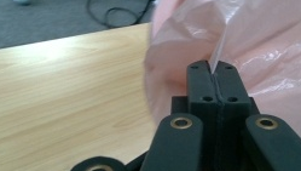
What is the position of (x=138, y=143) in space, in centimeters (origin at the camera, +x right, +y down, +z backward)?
(-1.6, 8.5, -39.3)

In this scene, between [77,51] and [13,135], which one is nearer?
[13,135]

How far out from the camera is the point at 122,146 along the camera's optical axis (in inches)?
15.20

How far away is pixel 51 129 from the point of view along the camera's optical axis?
383 mm

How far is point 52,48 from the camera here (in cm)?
48.9

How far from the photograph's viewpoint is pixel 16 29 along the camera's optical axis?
1.40 m

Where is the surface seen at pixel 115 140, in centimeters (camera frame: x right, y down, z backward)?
(-4.9, 7.8, -39.0)

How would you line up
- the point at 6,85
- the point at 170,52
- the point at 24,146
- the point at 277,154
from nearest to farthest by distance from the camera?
the point at 277,154, the point at 170,52, the point at 24,146, the point at 6,85

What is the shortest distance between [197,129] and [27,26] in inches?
60.12

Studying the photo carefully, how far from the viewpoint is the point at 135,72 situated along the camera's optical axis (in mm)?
493

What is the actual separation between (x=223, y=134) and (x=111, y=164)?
3.9 centimetres

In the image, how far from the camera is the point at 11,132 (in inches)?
14.51

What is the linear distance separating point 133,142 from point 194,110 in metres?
0.32

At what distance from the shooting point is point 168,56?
0.492ft

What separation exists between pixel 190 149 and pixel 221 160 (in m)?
0.03

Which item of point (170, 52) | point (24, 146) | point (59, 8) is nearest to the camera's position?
point (170, 52)

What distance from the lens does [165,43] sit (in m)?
0.15

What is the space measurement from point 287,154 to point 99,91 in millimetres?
402

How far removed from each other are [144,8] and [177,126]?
179.2 cm

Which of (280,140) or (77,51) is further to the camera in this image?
(77,51)

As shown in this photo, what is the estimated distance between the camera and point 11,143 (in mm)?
359

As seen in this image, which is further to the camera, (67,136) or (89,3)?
(89,3)

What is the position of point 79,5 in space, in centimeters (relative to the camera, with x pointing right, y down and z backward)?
(-41.8, -47.8, -165.8)
